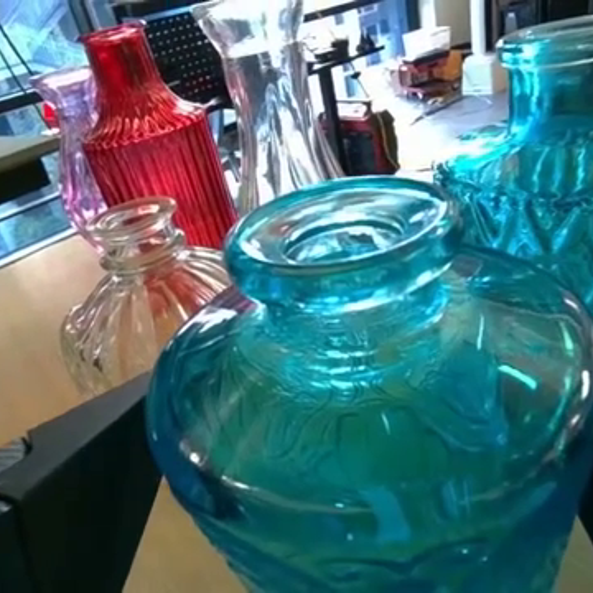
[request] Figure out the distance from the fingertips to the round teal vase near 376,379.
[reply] Around 1.5in to the round teal vase near 376,379.
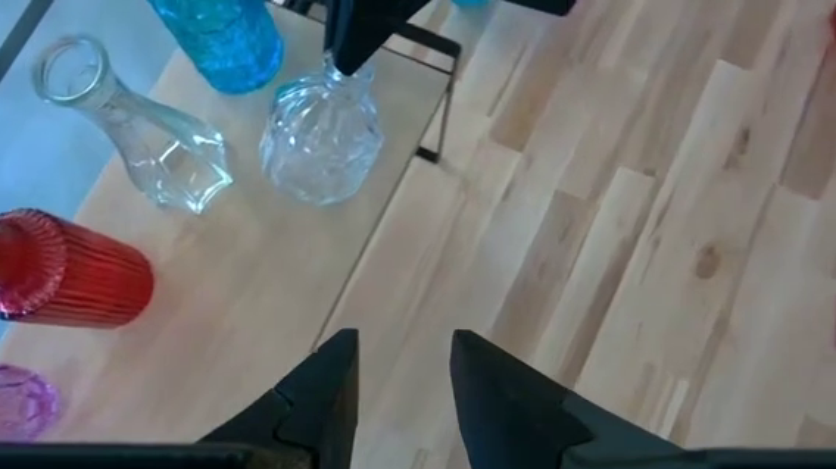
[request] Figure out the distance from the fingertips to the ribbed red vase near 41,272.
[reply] Around 8.4in to the ribbed red vase near 41,272.
